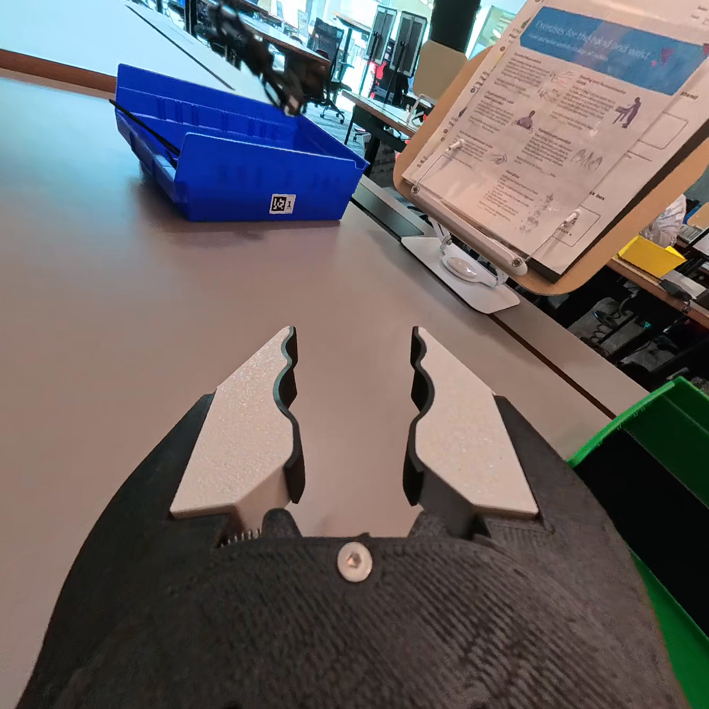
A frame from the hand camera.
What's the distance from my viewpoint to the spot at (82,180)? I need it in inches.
About 14.3 in.
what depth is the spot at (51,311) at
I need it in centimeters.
Its depth is about 23.6 cm.
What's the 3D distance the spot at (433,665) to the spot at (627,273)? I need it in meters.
That's roughly 1.711 m.
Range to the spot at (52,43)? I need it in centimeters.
Somewhere near 57.0 cm.
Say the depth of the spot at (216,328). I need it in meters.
About 0.283 m.
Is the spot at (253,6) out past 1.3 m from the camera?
yep
